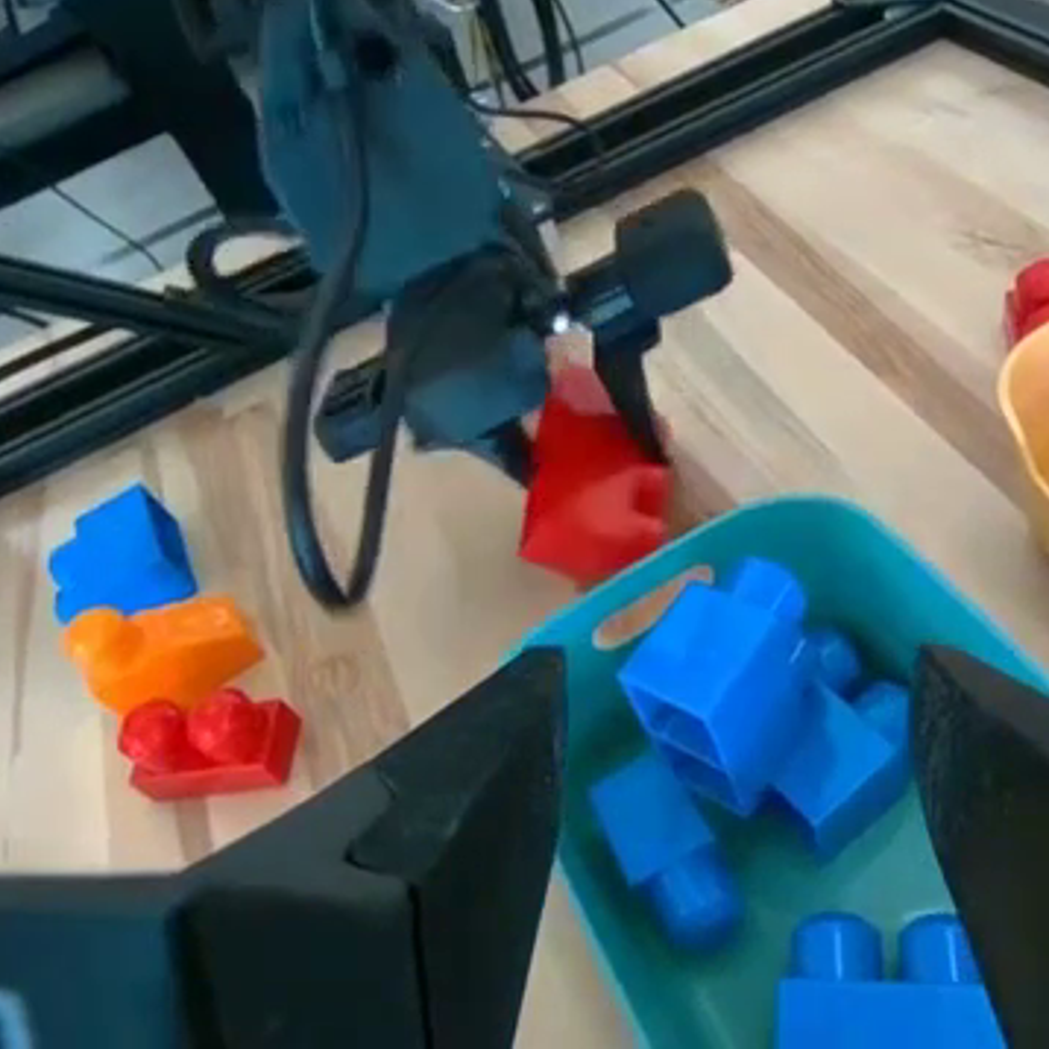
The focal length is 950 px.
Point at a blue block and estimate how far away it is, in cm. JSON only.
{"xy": [713, 669], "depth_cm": 26.5}
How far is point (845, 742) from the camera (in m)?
0.305
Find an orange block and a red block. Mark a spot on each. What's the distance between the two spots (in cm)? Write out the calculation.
Orange block: pixel (159, 654), depth ≈ 40.2 cm
Red block: pixel (218, 751), depth ≈ 37.5 cm
Gap across the image ≈ 5.2 cm
Depth gap = 40.2 - 37.5 = 2.7 cm
Distance = √(gap across the image² + depth gap²) = √(5.2² + 2.7²) = 5.9 cm
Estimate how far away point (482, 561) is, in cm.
44.4
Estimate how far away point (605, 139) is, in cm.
63.8
